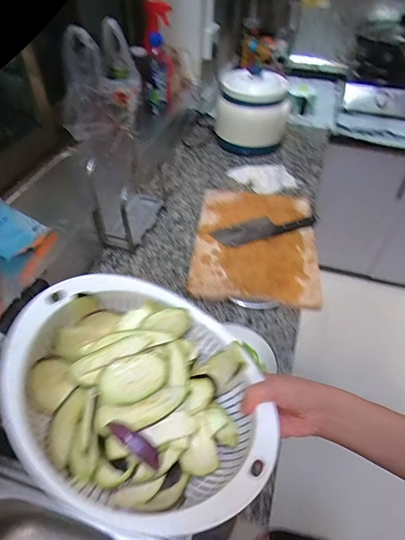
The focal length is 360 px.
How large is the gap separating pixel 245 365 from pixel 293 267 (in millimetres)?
455

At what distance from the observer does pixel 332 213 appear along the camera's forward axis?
181.8cm

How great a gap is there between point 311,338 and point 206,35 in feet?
3.99

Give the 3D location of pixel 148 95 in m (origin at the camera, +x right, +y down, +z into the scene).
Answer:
(-0.156, -0.508, 1.046)

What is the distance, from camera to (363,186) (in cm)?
156.8

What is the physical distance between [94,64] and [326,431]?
86.5cm

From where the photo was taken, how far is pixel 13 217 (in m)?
0.68

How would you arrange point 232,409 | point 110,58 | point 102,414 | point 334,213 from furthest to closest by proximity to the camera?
point 334,213 → point 110,58 → point 232,409 → point 102,414

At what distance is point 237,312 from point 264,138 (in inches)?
26.74

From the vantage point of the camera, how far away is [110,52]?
2.839 feet

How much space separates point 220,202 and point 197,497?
75.6 cm

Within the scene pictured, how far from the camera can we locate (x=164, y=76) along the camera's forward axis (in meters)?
1.04

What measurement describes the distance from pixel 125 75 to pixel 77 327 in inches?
29.37

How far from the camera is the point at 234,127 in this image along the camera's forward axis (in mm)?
1152

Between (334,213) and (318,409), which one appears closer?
(318,409)

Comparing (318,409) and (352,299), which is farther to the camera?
(352,299)

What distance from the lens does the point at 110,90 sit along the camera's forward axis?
0.89 metres

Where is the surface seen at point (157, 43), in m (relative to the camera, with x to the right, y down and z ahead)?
(-0.126, -0.629, 0.996)

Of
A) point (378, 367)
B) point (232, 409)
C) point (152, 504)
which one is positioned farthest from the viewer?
point (378, 367)

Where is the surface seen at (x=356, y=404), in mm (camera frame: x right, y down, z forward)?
(160, 139, 373)

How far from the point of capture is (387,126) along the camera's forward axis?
4.325 ft

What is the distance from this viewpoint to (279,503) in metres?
1.07
